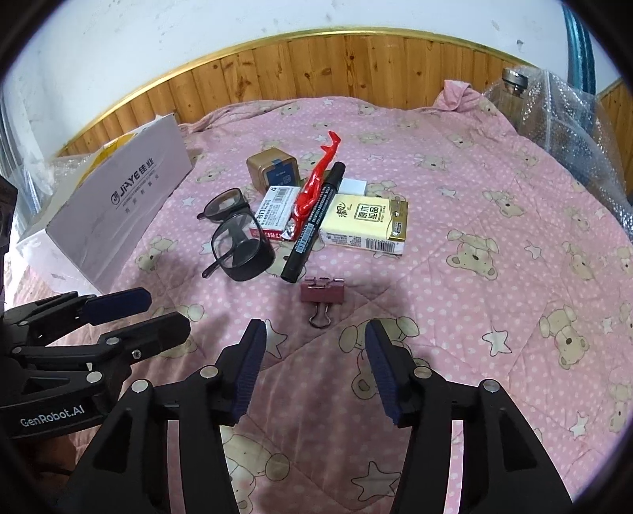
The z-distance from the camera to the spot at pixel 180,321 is 5 inches.
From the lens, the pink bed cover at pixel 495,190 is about 10 inches away.
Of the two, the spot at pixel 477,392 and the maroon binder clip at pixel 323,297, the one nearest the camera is the spot at pixel 477,392.
